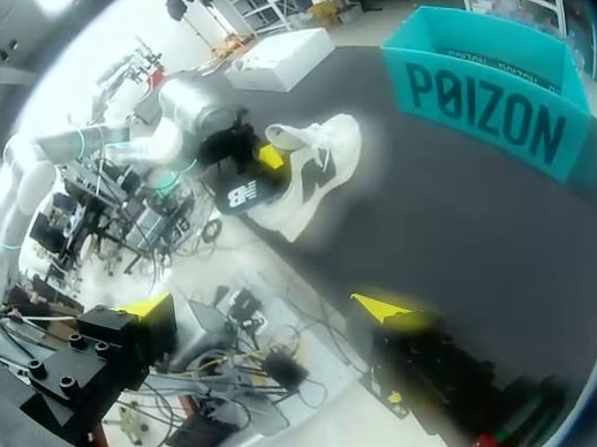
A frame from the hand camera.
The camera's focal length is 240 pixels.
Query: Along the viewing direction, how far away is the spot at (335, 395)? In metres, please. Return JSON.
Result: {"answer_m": 0.81}
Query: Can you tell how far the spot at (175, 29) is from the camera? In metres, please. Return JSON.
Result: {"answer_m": 3.09}
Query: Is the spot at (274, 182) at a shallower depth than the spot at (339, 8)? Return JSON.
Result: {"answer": true}
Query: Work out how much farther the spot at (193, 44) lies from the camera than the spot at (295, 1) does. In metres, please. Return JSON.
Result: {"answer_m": 0.66}
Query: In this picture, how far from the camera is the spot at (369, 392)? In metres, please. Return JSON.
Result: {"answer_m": 0.83}
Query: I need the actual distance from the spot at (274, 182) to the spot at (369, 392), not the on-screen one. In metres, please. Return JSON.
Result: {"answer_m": 0.98}
